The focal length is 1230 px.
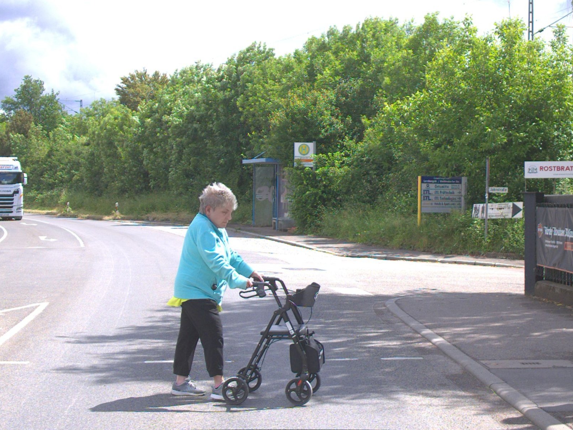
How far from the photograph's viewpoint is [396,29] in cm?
5019

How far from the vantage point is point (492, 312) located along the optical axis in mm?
14871

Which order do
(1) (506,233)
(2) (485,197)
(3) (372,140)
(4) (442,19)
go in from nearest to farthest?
(1) (506,233) < (2) (485,197) < (4) (442,19) < (3) (372,140)

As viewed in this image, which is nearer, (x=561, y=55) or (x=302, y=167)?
(x=561, y=55)

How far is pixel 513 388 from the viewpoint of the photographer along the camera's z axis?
9215 millimetres

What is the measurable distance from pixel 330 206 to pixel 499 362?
34284mm

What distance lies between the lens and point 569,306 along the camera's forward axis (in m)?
15.4

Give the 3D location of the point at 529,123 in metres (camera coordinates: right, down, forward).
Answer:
(7.17, -2.69, 36.21)

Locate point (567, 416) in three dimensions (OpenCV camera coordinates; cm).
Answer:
(184, 131, 803)

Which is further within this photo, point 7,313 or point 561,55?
point 561,55

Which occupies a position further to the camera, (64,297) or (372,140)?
(372,140)

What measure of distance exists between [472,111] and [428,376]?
26928 mm

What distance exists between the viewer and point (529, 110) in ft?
116

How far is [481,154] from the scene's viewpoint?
35.9 m

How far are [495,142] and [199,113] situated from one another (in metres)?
30.6

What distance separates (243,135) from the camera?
61713 mm

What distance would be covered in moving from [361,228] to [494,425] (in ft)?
109

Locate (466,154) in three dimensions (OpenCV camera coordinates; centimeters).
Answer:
(521, -174, 3561)

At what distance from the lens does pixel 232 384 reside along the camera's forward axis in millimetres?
8745

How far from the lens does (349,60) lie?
49.7m

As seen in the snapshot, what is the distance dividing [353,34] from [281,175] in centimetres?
667

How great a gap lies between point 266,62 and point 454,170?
2853cm

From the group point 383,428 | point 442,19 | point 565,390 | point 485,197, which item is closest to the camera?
point 383,428
